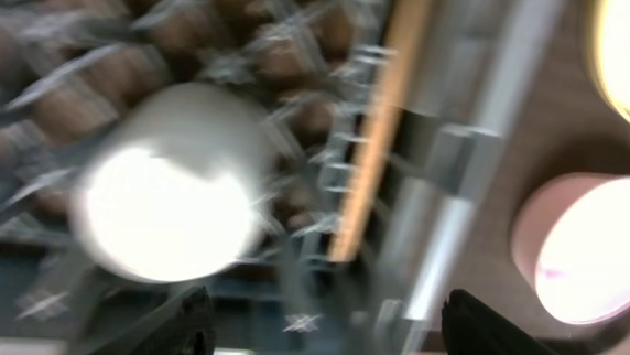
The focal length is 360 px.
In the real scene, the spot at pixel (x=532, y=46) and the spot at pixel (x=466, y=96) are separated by 3.2 cm, point to point.
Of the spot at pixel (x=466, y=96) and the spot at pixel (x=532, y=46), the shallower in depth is the spot at pixel (x=532, y=46).
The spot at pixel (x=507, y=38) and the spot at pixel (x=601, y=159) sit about 21.9 cm from each other.
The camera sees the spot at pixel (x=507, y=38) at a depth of 13.6 cm.
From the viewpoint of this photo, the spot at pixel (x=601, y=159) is 28.0 cm away.
